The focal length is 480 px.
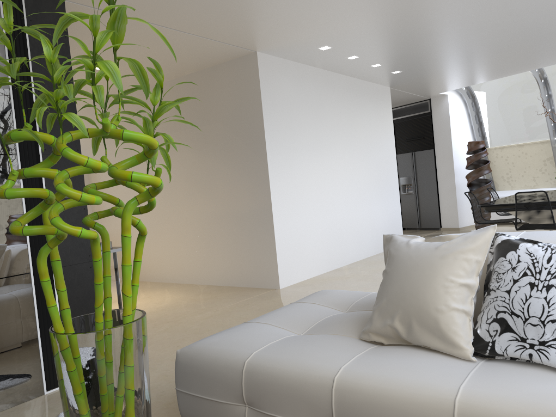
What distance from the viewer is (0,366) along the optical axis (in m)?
2.99

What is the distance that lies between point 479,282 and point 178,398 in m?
1.53

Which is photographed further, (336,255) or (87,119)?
(336,255)

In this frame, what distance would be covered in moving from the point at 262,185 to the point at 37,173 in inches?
195

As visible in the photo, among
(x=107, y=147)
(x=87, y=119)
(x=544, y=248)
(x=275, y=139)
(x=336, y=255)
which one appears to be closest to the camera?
(x=87, y=119)

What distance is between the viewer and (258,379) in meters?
2.06

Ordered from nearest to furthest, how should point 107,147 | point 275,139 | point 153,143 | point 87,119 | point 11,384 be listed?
point 153,143 → point 87,119 → point 11,384 → point 275,139 → point 107,147

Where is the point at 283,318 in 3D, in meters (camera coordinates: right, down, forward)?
(0.03, 0.61, 2.67)

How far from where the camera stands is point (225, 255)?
6433 mm

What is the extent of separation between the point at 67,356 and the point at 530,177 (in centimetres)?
1115

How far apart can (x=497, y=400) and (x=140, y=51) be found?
506cm

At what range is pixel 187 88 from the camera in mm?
6608

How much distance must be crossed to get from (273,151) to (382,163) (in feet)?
10.0

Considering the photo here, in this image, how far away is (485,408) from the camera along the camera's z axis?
1516mm

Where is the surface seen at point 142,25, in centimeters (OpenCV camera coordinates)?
(-130, -176, 464)

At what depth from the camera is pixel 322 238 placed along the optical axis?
674cm

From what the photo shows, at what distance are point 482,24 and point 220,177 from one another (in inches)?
144

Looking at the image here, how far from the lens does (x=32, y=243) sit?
10.5ft

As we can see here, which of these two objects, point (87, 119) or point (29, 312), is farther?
point (29, 312)

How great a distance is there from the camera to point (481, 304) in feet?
6.92

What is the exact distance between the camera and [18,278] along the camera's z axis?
311cm

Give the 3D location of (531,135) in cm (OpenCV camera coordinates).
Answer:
(532, -153, 1014)

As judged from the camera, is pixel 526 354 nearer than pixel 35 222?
Yes
